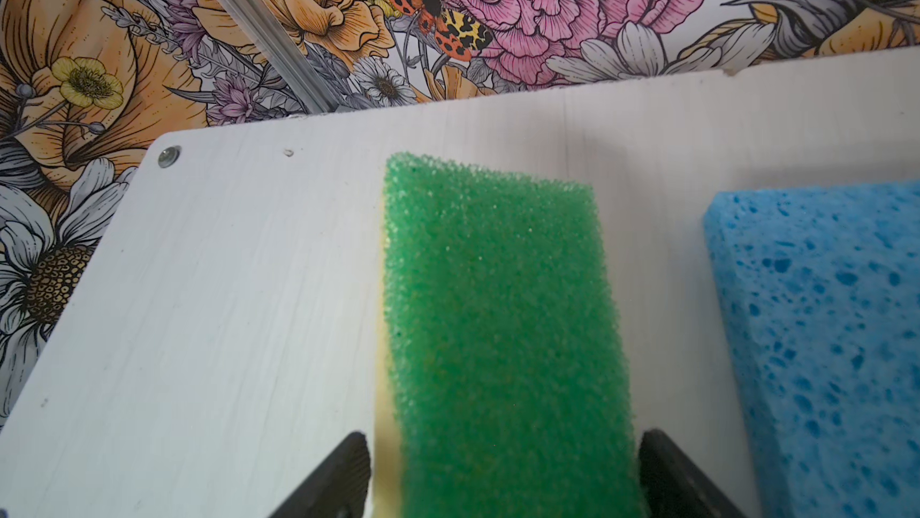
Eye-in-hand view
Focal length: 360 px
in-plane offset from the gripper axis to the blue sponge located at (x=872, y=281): right: 10.4 cm, up: 3.4 cm
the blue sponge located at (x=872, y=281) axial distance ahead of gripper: 2.3 cm
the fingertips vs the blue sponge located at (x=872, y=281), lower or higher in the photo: lower
